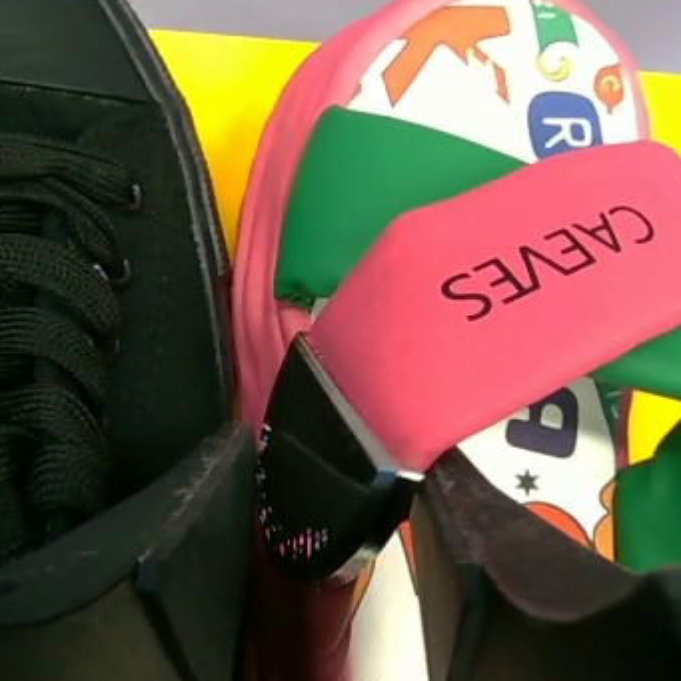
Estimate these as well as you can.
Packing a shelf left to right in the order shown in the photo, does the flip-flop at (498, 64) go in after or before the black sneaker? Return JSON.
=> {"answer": "after"}
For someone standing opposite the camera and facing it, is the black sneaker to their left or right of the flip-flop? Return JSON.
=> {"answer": "right"}
